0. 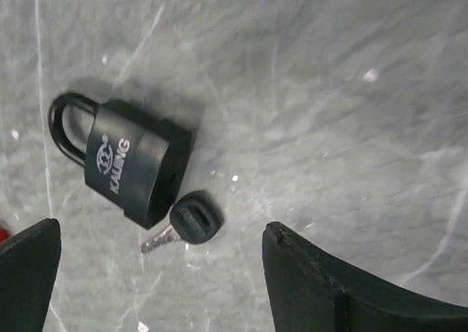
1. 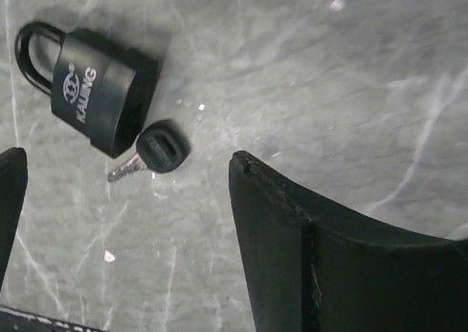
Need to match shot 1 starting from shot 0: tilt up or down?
Down.
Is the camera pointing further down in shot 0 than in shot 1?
No.
